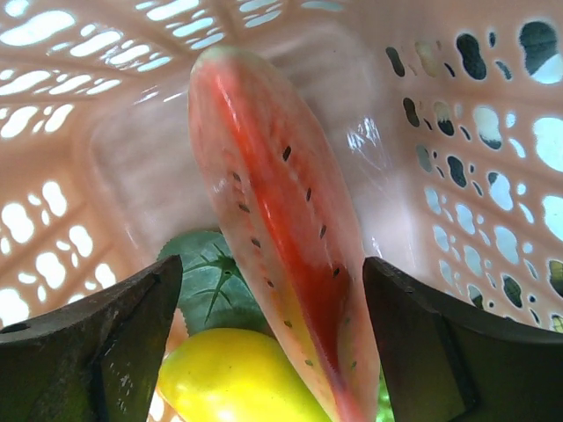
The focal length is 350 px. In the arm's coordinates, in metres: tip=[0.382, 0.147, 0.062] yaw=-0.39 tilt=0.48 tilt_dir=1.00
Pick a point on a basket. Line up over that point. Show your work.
Basket: at (433, 96)
Spot straight below the gripper: (272, 260)
Offset right in the image: about 0.058 m
Offset up in the image: about 0.068 m
Image right, in the arm's axes = (cos(yaw), sin(yaw)) = (cos(-0.39), sin(-0.39)) = (0.925, -0.380)
Image up, in the arm's axes = (-sin(yaw), cos(yaw)) = (0.380, 0.925)
Move = offset right * image right + offset up * image up = 0.058 * (0.925, -0.380) + 0.068 * (0.380, 0.925) = (0.079, 0.041) m
Target = tip + move = (0.382, 0.147) + (0.079, 0.041) = (0.461, 0.188) m
Length of the move = sqrt(0.079^2 + 0.041^2) = 0.089 m
Lined up before the move (within 0.02 m)? 0.089 >= 0.02, so no
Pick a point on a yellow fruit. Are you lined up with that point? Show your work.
Yellow fruit: at (227, 374)
Spot straight below the gripper: (272, 260)
Offset right in the image: about -0.023 m
Offset up in the image: about -0.062 m
Image right, in the arm's axes = (cos(yaw), sin(yaw)) = (cos(-0.39), sin(-0.39)) = (0.925, -0.380)
Image up, in the arm's axes = (-sin(yaw), cos(yaw)) = (0.380, 0.925)
Move = offset right * image right + offset up * image up = -0.023 * (0.925, -0.380) + (-0.062) * (0.380, 0.925) = (-0.045, -0.049) m
Target = tip + move = (0.382, 0.147) + (-0.045, -0.049) = (0.337, 0.098) m
Length of the move = sqrt((-0.045)^2 + (-0.049)^2) = 0.067 m
Lined up (within 0.02 m)? 0.067 >= 0.02, so no
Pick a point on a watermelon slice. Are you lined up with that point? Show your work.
Watermelon slice: at (282, 202)
Spot straight below the gripper: (272, 260)
Offset right in the image: about -0.001 m
Offset up in the image: about 0.041 m
Image right, in the arm's axes = (cos(yaw), sin(yaw)) = (cos(-0.39), sin(-0.39)) = (0.925, -0.380)
Image up, in the arm's axes = (-sin(yaw), cos(yaw)) = (0.380, 0.925)
Move = offset right * image right + offset up * image up = -0.001 * (0.925, -0.380) + 0.041 * (0.380, 0.925) = (0.015, 0.038) m
Target = tip + move = (0.382, 0.147) + (0.015, 0.038) = (0.397, 0.185) m
Length of the move = sqrt(0.015^2 + 0.038^2) = 0.041 m
Lined up (within 0.02 m)? 0.041 >= 0.02, so no
